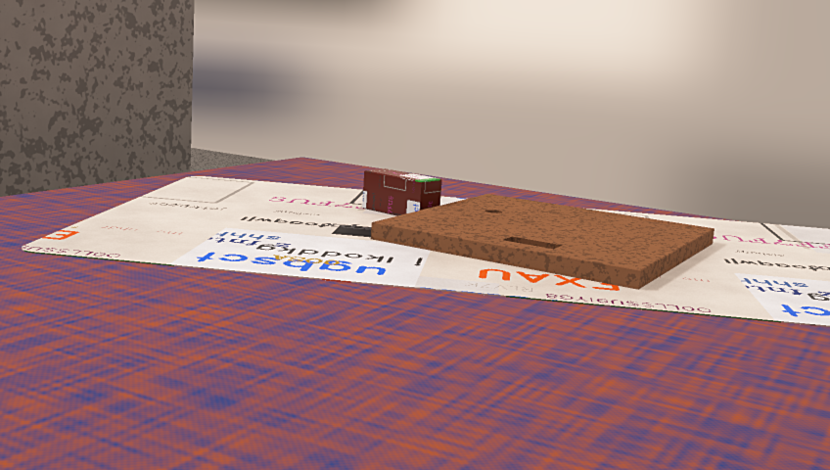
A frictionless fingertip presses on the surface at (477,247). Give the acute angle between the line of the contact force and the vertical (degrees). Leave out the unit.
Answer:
89
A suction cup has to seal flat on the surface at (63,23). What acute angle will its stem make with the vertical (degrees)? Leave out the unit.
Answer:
90
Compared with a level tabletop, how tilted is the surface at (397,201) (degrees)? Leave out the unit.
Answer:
90
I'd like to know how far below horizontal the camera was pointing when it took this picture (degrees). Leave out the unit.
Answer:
12
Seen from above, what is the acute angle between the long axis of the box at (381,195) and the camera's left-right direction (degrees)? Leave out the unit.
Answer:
40
